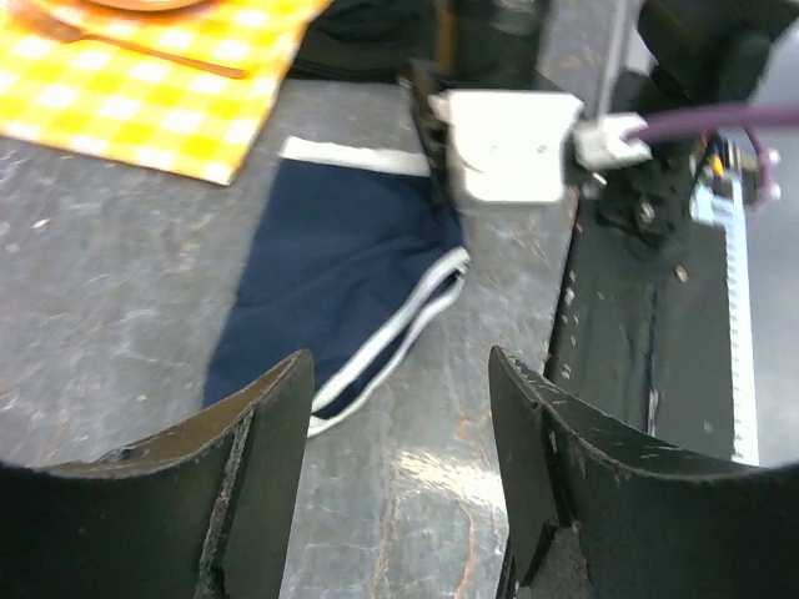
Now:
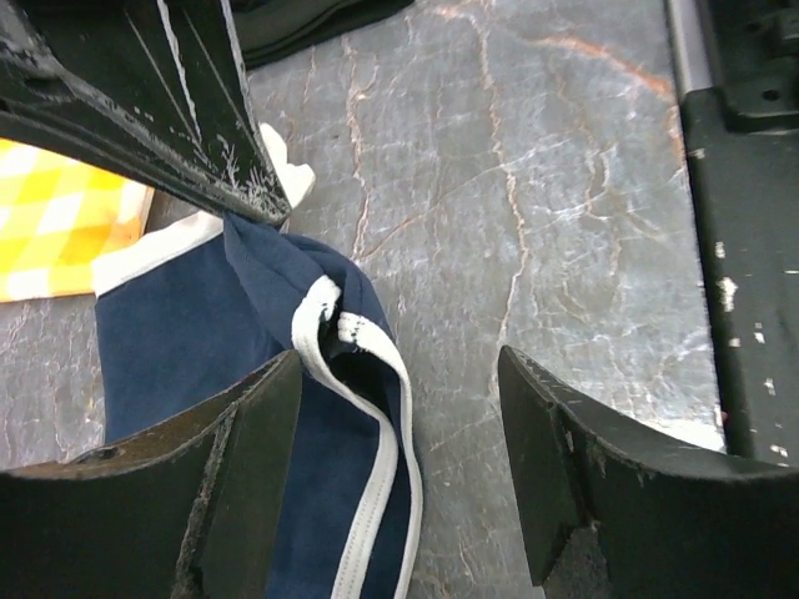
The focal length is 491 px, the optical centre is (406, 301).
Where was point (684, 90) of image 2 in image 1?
[583, 194]
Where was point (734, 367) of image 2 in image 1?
[560, 329]
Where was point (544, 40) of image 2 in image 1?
hidden
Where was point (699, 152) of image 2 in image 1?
[580, 228]
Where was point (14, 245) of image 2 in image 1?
[143, 129]
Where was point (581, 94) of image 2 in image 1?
hidden
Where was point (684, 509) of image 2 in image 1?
on the gripper
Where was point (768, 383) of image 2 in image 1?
[572, 340]
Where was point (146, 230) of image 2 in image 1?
[243, 154]
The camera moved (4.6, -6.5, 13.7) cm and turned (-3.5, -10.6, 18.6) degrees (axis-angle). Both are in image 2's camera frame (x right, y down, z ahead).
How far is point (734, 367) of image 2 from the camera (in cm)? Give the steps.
Match in image 1: (560, 329)
Lens distortion: small
Without the rotation = (560, 329) rotated by (3.5, 10.6, -18.6) degrees = (662, 230)
Disparity in y = 230 − 367 = -137 px
Pixels from centre = 230 − 301 = -71 px
Depth = (focal length × move down − pixels from centre × move ahead) ÷ disparity = (491 × (-6.5) − (-71) × 13.7) ÷ (-137) = (-3191.5 − (-972.7)) ÷ (-137) = -2218.8 ÷ (-137) = 16.2 cm
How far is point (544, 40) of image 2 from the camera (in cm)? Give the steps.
Match in image 1: hidden, so can't triangulate
Depth by eye ≈ 24.7 cm
